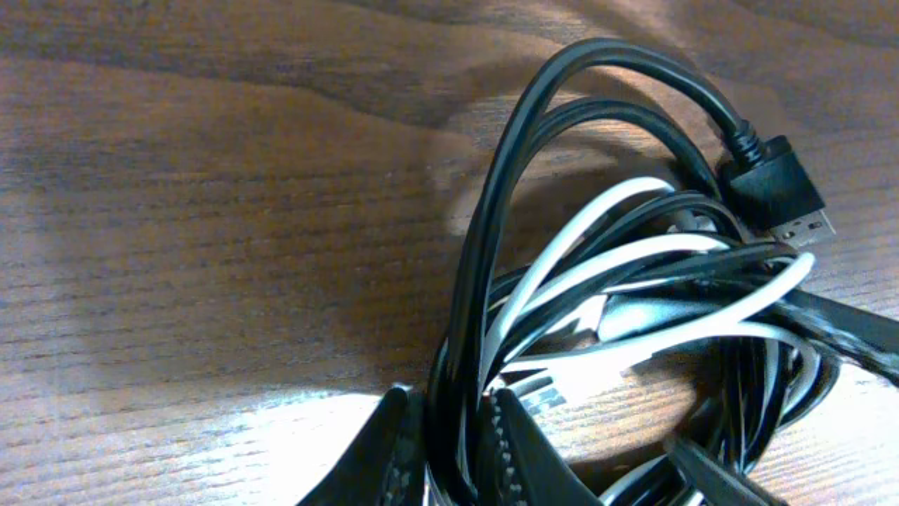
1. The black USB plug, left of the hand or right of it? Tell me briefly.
Right, as far as I can tell.
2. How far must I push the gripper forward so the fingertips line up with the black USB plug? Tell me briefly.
Looks like 0.029 m.
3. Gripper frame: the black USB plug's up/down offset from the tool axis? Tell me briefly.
Just 0.038 m up.
